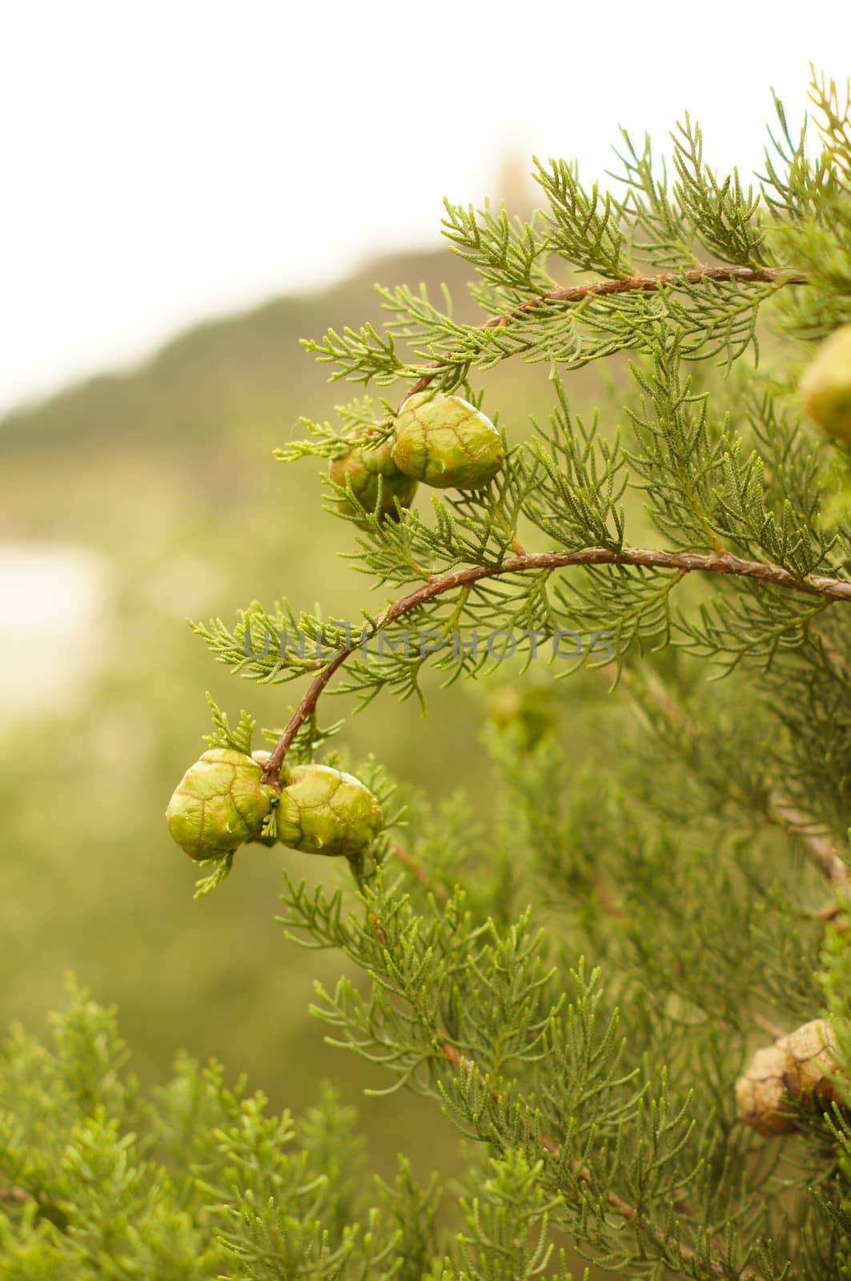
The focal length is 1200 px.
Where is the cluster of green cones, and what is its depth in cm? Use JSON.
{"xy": [270, 813], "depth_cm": 31.8}
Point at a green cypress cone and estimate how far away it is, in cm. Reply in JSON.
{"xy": [446, 442], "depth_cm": 31.1}
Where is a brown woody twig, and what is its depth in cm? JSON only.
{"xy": [620, 288], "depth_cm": 33.5}
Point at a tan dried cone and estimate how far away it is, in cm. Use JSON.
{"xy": [764, 1093], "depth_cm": 36.1}
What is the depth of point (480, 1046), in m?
0.361
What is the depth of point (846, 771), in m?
0.433
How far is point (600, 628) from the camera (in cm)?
34.0
